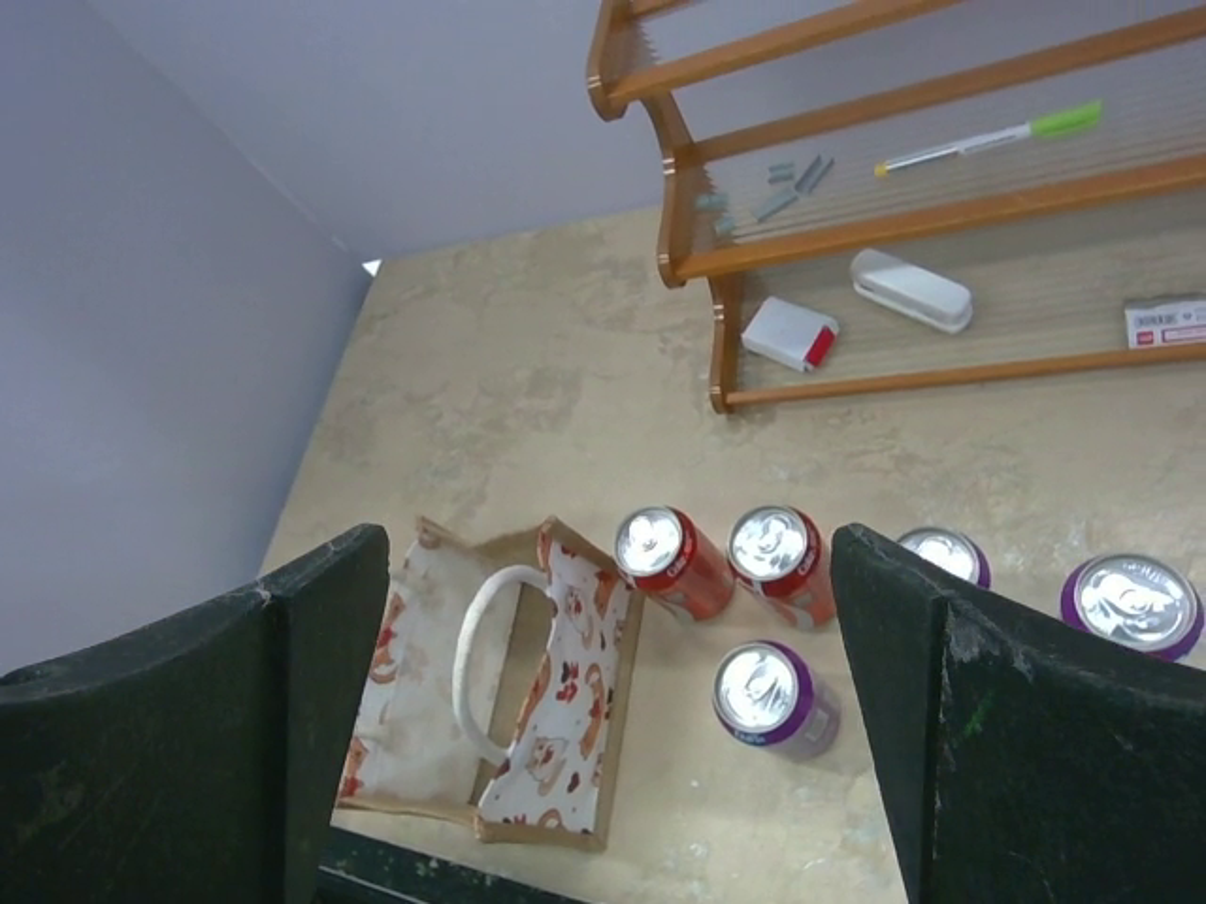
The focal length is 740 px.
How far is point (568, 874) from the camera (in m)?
0.570
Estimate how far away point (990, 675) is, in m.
0.088
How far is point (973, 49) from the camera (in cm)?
54.0
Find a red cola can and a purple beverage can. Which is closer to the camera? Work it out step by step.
Red cola can: at (668, 560), depth ≈ 51.9 cm
Purple beverage can: at (945, 547), depth ≈ 44.4 cm
Compare the depths: 44.4 < 51.9
Closer: purple beverage can
